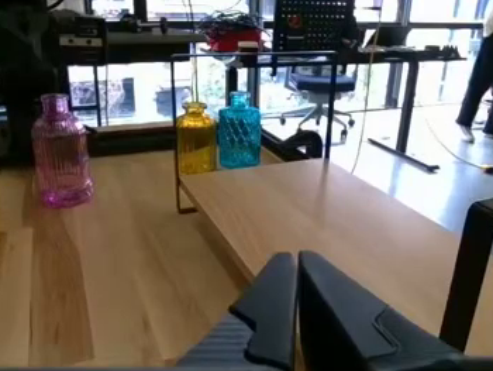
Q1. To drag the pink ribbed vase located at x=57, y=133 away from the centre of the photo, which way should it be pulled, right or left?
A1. Left.

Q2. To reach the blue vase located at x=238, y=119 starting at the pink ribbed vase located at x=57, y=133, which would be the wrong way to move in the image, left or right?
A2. Left.

